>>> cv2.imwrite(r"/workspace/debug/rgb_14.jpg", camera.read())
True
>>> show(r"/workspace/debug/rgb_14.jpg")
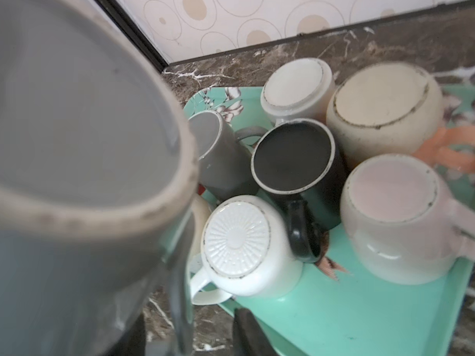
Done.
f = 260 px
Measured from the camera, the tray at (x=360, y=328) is 0.27 metres away.
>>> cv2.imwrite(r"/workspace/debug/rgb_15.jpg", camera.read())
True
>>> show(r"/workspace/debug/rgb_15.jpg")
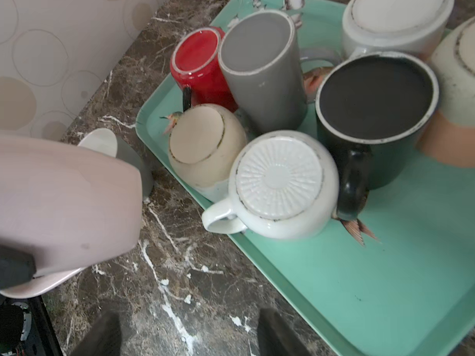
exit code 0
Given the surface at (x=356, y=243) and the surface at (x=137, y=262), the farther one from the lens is the surface at (x=137, y=262).
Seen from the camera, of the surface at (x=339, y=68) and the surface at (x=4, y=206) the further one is the surface at (x=339, y=68).
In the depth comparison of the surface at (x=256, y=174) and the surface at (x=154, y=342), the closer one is the surface at (x=256, y=174).
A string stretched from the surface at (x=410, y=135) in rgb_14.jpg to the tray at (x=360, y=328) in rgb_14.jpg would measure 0.17 metres.
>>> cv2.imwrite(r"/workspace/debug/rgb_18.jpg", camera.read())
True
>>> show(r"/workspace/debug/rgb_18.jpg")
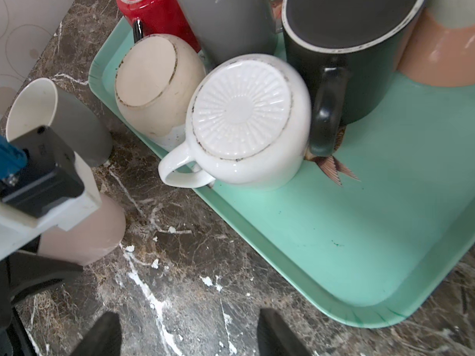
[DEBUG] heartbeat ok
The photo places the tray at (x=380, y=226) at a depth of 0.23 metres.
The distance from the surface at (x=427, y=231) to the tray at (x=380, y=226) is 0.03 metres.
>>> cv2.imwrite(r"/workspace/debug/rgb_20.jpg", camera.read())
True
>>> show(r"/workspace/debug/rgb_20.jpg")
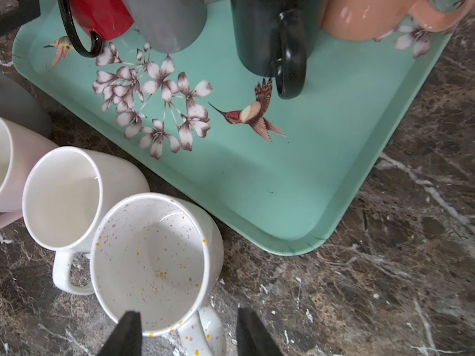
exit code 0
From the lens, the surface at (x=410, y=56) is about 0.27 metres away.
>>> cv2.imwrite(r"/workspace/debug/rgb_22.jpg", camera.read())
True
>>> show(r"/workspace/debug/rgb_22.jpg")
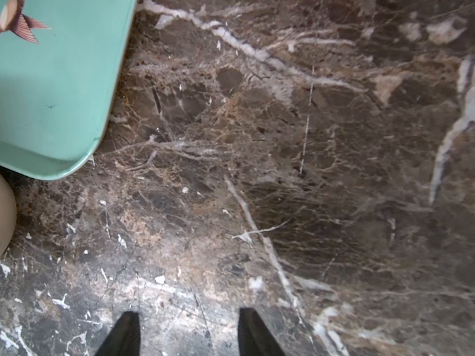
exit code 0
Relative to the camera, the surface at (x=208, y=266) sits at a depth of 0.16 metres.
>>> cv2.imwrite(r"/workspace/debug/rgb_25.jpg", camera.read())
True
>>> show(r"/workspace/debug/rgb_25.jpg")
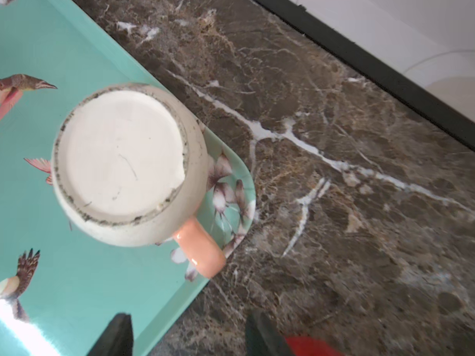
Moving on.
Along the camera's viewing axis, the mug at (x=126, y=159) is 0.12 metres out.
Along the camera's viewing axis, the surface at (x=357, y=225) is 0.23 metres out.
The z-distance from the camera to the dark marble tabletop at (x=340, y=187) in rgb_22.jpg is 0.16 metres.
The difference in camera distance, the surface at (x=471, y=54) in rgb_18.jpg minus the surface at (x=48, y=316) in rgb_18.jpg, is -0.08 metres.
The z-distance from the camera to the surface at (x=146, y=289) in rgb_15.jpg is 0.33 metres.
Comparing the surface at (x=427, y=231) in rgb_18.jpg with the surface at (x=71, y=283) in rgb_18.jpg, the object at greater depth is the surface at (x=71, y=283) in rgb_18.jpg.
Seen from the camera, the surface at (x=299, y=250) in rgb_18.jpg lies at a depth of 0.24 metres.
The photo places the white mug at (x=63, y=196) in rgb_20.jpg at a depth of 0.23 metres.
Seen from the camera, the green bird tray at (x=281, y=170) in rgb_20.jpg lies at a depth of 0.26 metres.
